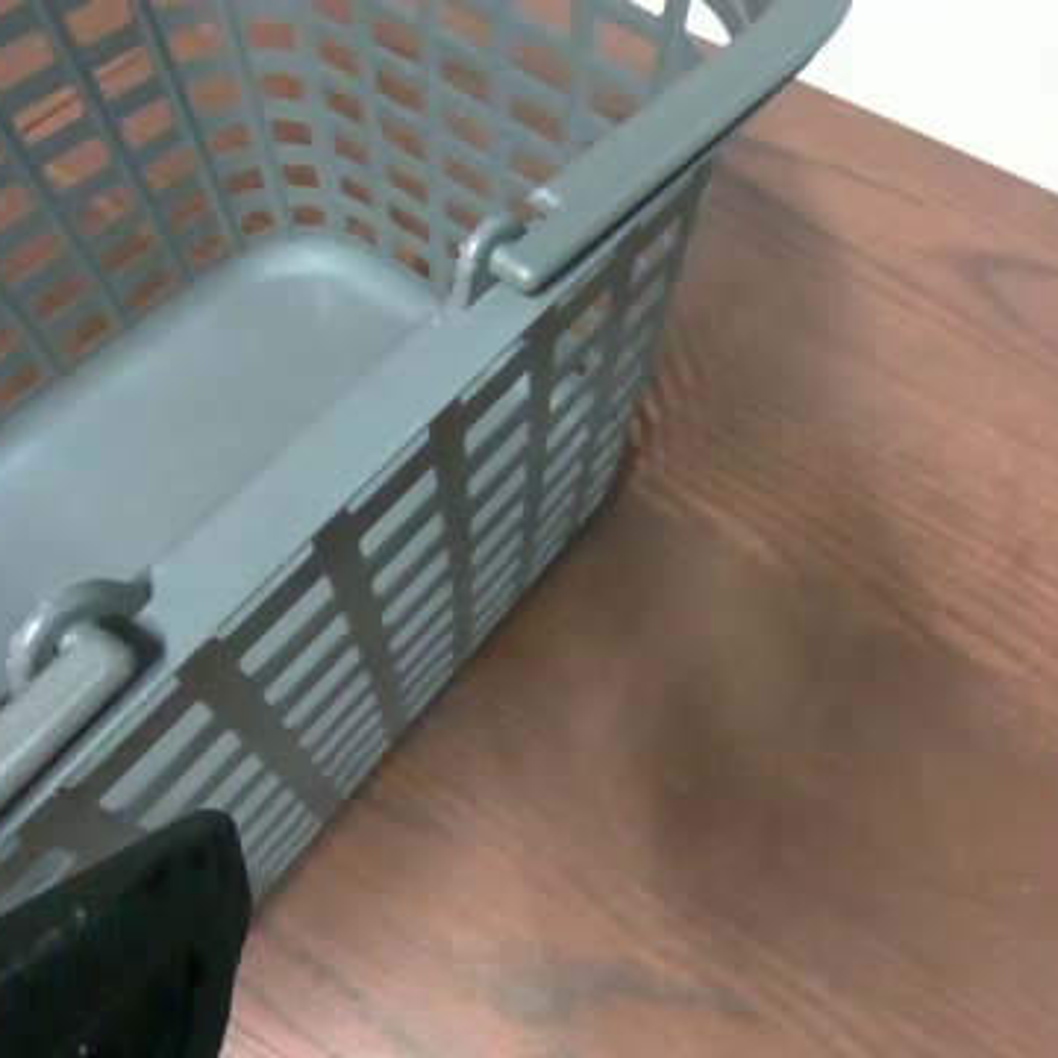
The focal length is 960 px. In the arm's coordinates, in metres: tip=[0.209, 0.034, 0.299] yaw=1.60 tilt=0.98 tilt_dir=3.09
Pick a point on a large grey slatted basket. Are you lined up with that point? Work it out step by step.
Large grey slatted basket: pixel (119, 621)
Spot straight below the gripper: (564, 1014)
Gap right in the image ≈ -0.080 m
Gap up in the image ≈ 0.041 m
Image right, in the arm's axes = (cos(yaw), sin(yaw)) = (cos(1.60), sin(1.60)) = (-0.029, 1.000)
Image up, in the arm's axes = (-sin(yaw), cos(yaw)) = (-1.000, -0.029)
Move = gap right × image right + gap up × image up = -0.080 × (-0.029, 1.000) + 0.041 × (-1.000, -0.029) = (-0.039, -0.081) m
Goal = tip + move = (0.209, 0.034) + (-0.039, -0.081) = (0.170, -0.047) m
Length of the move = √((-0.039)² + (-0.081)²) = 0.090 m
Lined up (within 0.02 m)? 0.090 ≥ 0.02, so no
